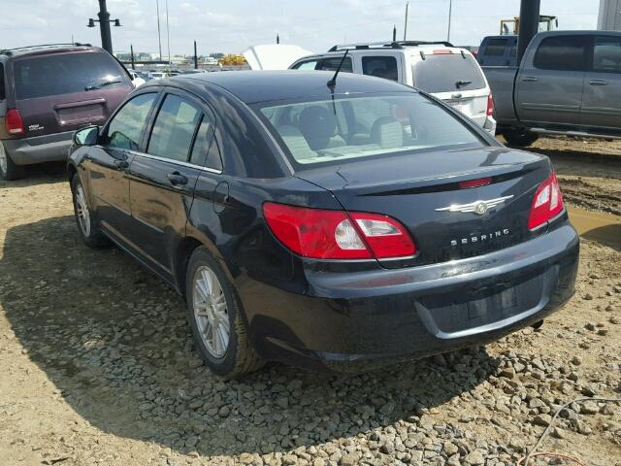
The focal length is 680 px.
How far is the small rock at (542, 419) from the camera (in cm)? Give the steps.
Edges: (532, 420), (550, 420)
Real span ≈ 8.1 cm
Span in pixels = 550 − 532 = 18 px
Distance = focal length × real span / span in pixels = 680 × 8.1 / 18 = 306.0 cm
